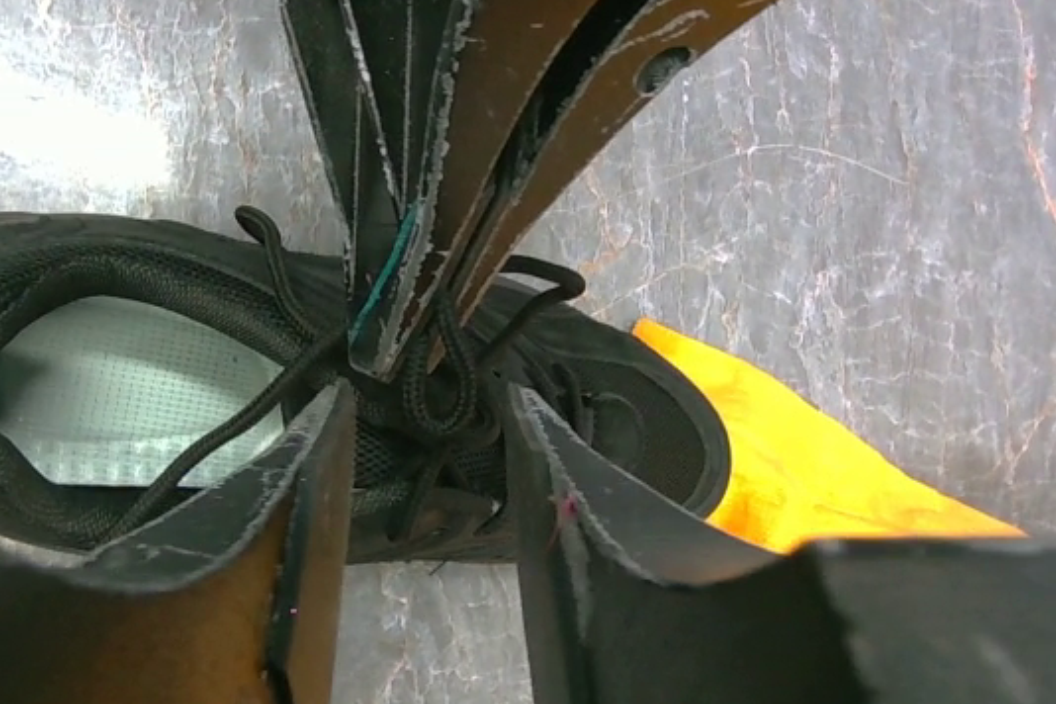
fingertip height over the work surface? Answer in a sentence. The tool tip's height over the work surface is 5.4 in.
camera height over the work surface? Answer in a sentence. The lens's height over the work surface is 10.9 in.
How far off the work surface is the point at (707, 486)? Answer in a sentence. Measured up from the work surface, the point at (707, 486) is at 2.4 in.
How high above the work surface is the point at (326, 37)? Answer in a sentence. The point at (326, 37) is 5.3 in above the work surface.
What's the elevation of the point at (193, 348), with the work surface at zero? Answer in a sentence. Measured up from the work surface, the point at (193, 348) is at 1.9 in.
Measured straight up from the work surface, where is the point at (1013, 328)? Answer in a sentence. The point at (1013, 328) is 0.0 in above the work surface.
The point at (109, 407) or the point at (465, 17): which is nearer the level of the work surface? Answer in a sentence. Of the point at (109, 407) and the point at (465, 17), the point at (109, 407) is lower.
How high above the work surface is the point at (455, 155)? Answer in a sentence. Relative to the work surface, the height of the point at (455, 155) is 6.8 in.
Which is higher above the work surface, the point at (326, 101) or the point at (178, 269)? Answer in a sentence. Of the point at (326, 101) and the point at (178, 269), the point at (326, 101) is higher.
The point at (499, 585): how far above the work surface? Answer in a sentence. Relative to the work surface, the height of the point at (499, 585) is 0.0 in.
